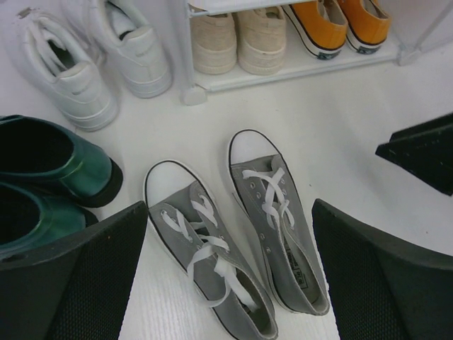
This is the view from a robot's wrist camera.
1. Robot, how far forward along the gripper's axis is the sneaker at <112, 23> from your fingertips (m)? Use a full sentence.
In the pointing direction, the distance still to close between the jaws and the sneaker at <112, 23> is 0.345 m.
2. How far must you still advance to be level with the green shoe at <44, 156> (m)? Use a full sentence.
Projected onto the approach axis, the distance from the fingertips to the green shoe at <44, 156> comes to 0.152 m.
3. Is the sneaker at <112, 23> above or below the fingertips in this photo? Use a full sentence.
In the photo, the sneaker at <112, 23> is above the fingertips.
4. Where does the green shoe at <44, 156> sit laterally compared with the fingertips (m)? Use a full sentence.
To be in line with the green shoe at <44, 156>, the fingertips should slide 0.229 m to the left.
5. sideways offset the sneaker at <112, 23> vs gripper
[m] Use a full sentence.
The lateral offset of the sneaker at <112, 23> from the gripper fingertips is 0.172 m to the left.
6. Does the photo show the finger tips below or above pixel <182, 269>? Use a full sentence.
The finger tips appear above pixel <182, 269> in the photo.
